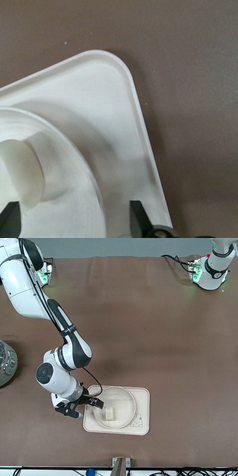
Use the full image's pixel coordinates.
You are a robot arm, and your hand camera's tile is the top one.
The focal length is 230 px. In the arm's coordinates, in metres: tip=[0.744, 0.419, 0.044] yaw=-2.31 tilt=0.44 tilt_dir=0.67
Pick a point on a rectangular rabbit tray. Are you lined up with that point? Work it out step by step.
Rectangular rabbit tray: pixel (106, 90)
Where the gripper would land: (95, 191)
Gap right in the image: about 0.010 m
Gap up in the image: about 0.088 m
Image right, in the arm's axes = (cos(yaw), sin(yaw)) = (cos(-2.31), sin(-2.31)) = (-0.674, -0.739)
Image up, in the arm's axes = (-sin(yaw), cos(yaw)) = (0.739, -0.674)
Move = gap right * image right + gap up * image up = 0.010 * (-0.674, -0.739) + 0.088 * (0.739, -0.674) = (0.058, -0.067) m
Target = tip + move = (0.744, 0.419) + (0.058, -0.067) = (0.802, 0.352) m
Distance to move = sqrt(0.058^2 + (-0.067)^2) = 0.089 m
Lined up (within 0.02 m)? 0.089 >= 0.02, so no
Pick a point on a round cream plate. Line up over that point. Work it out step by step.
Round cream plate: pixel (76, 154)
Where the gripper would land: (95, 191)
Gap right in the image: about -0.018 m
Gap up in the image: about 0.032 m
Image right, in the arm's axes = (cos(yaw), sin(yaw)) = (cos(-2.31), sin(-2.31)) = (-0.674, -0.739)
Image up, in the arm's axes = (-sin(yaw), cos(yaw)) = (0.739, -0.674)
Move = gap right * image right + gap up * image up = -0.018 * (-0.674, -0.739) + 0.032 * (0.739, -0.674) = (0.036, -0.008) m
Target = tip + move = (0.744, 0.419) + (0.036, -0.008) = (0.780, 0.411) m
Distance to move = sqrt(0.036^2 + (-0.008)^2) = 0.037 m
Already lined up (within 0.02 m)? 0.037 >= 0.02, so no
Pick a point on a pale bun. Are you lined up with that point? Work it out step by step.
Pale bun: pixel (12, 172)
Where the gripper would land: (95, 191)
Gap right in the image: about -0.063 m
Gap up in the image: about 0.020 m
Image right, in the arm's axes = (cos(yaw), sin(yaw)) = (cos(-2.31), sin(-2.31)) = (-0.674, -0.739)
Image up, in the arm's axes = (-sin(yaw), cos(yaw)) = (0.739, -0.674)
Move = gap right * image right + gap up * image up = -0.063 * (-0.674, -0.739) + 0.020 * (0.739, -0.674) = (0.057, 0.033) m
Target = tip + move = (0.744, 0.419) + (0.057, 0.033) = (0.801, 0.452) m
Distance to move = sqrt(0.057^2 + 0.033^2) = 0.066 m
Lined up (within 0.02 m)? 0.066 >= 0.02, so no
